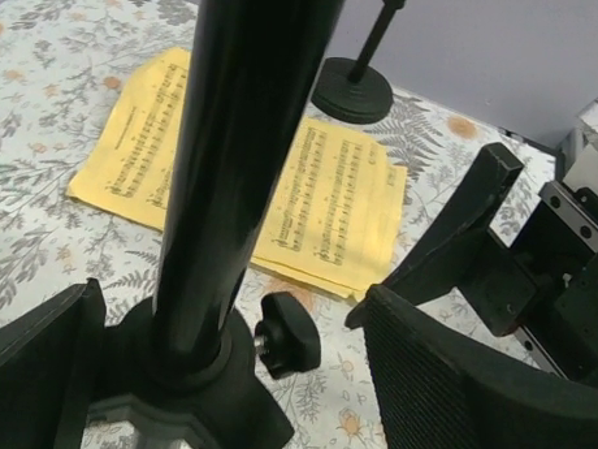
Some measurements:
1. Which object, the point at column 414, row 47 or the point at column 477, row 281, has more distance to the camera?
Between the point at column 414, row 47 and the point at column 477, row 281, the one lying at greater depth is the point at column 414, row 47.
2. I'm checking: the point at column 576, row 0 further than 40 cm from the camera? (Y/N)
Y.
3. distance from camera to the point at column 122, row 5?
The estimated depth of the point at column 122, row 5 from the camera is 70.9 cm.
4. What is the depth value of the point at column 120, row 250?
The camera sees the point at column 120, row 250 at a depth of 48.0 cm.
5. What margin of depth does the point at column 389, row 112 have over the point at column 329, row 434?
Compared with the point at column 329, row 434, the point at column 389, row 112 is farther from the lens by 27.6 cm.
